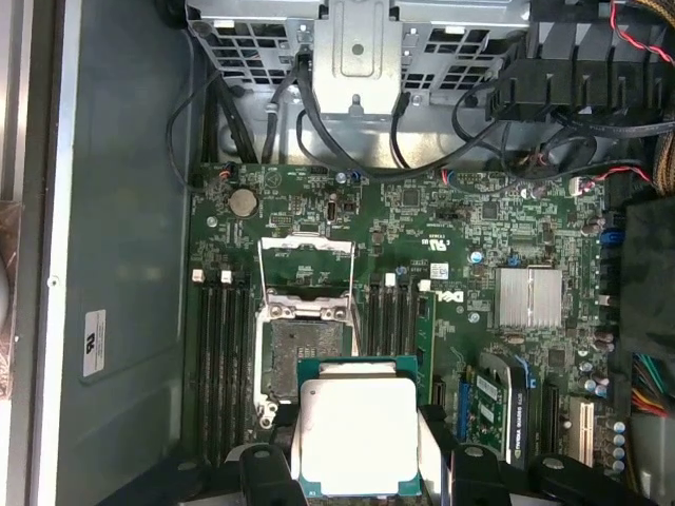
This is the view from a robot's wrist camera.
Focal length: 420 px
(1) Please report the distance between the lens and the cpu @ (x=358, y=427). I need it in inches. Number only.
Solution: 6.0
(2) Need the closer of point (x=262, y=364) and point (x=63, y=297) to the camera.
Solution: point (x=63, y=297)
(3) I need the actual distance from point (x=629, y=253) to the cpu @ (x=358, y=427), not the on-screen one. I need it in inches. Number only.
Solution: 9.0
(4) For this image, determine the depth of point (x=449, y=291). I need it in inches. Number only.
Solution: 12.0
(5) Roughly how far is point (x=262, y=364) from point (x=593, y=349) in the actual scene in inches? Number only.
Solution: 9.5
